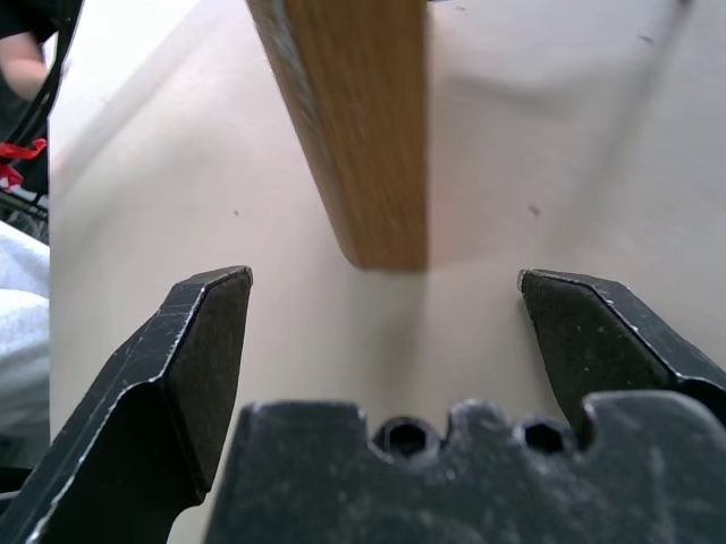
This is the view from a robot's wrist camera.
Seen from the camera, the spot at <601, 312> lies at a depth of 7.1 cm.
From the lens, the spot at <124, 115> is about 27.5 cm away.
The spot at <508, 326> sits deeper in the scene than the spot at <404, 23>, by 3.4 cm.
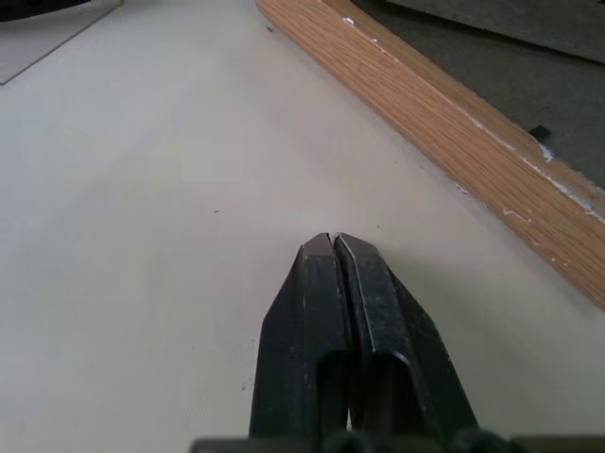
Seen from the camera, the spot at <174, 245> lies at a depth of 10.9 cm.
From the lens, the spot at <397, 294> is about 6.9 cm away.
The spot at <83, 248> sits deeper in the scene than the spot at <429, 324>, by 4.3 cm.
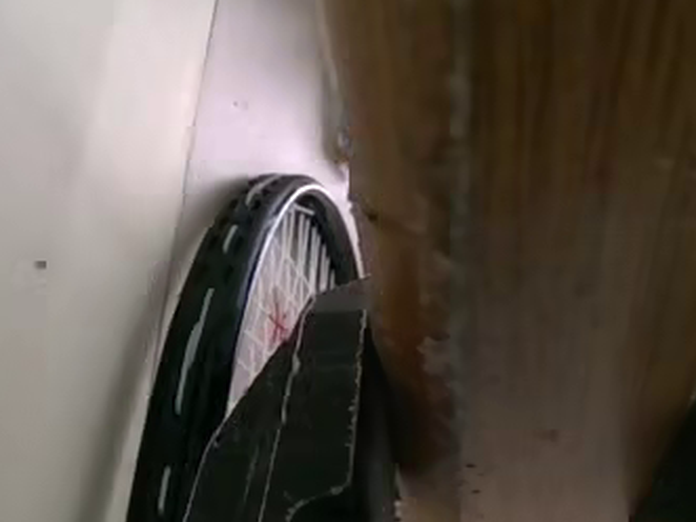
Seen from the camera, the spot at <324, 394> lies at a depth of 7.3 cm.
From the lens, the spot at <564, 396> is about 6.6 cm away.
